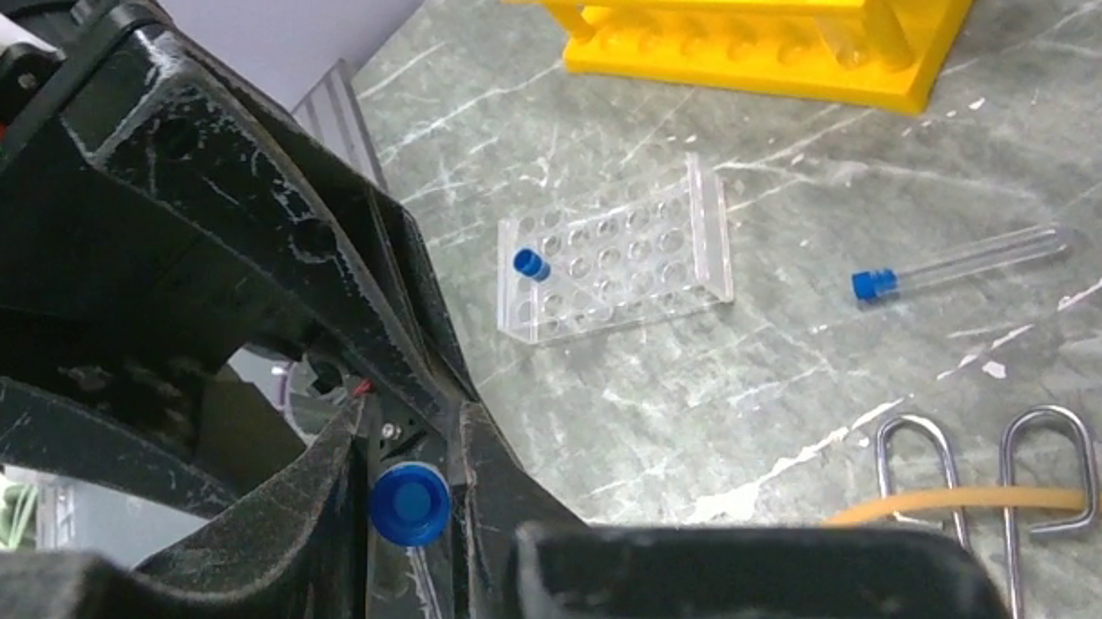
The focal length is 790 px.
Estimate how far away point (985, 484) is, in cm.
32.1
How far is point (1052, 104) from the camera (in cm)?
34.6
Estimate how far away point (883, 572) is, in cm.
3.4
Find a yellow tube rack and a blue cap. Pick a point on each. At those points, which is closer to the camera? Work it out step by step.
Yellow tube rack: pixel (759, 9), depth ~ 36.2 cm
Blue cap: pixel (408, 504), depth ~ 11.7 cm
Compare the depths: 11.7 < 36.2
Closer: blue cap
